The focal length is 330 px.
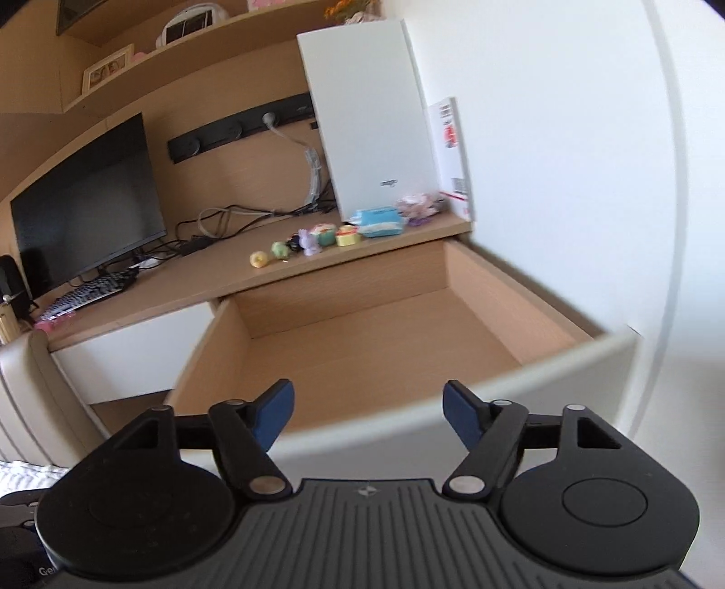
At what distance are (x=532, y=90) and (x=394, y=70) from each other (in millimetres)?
378

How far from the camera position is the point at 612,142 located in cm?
18.8

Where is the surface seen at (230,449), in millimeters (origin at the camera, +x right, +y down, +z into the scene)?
(-32, 32, 68)

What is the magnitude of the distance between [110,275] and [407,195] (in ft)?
2.768

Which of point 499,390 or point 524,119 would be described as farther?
point 524,119

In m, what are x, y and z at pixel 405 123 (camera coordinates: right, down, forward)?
(0.069, -0.353, 0.575)

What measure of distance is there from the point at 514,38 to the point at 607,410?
370 mm

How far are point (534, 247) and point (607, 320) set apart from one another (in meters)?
0.137

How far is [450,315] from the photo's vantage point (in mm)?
518

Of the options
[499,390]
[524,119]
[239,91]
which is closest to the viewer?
[499,390]

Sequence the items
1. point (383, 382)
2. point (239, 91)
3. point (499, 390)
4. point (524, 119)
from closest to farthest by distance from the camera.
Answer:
1. point (499, 390)
2. point (524, 119)
3. point (383, 382)
4. point (239, 91)

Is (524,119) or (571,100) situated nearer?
(571,100)

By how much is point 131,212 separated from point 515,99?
101.5cm

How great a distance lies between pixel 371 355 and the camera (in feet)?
1.544

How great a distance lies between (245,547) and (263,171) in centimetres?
105.7

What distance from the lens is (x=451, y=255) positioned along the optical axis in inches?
21.26

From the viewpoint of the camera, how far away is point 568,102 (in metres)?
0.216

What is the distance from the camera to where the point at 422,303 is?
0.565 metres

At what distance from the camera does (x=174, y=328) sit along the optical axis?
53.6cm

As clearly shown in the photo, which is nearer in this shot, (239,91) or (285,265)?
(285,265)

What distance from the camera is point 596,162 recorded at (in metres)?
0.217

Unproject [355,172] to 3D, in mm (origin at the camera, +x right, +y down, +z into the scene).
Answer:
(-27, -257, 606)

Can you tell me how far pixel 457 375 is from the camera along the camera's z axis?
1.296ft
